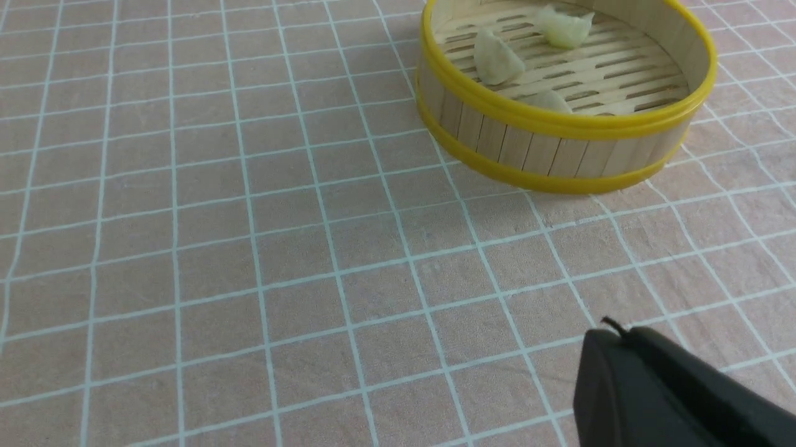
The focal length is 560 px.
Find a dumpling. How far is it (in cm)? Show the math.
Location: (499, 63)
Edges: (477, 73), (508, 45)
Apparent size = sqrt((508 - 477)**2 + (73 - 45)**2) = 42 px
Physical size ~ 3.0 cm
Depth = focal length * physical size / apparent size = 560 * 3.0 / 42 = 40.0 cm
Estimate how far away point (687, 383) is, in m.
0.10
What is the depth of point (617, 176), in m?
0.40
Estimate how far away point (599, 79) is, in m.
0.44
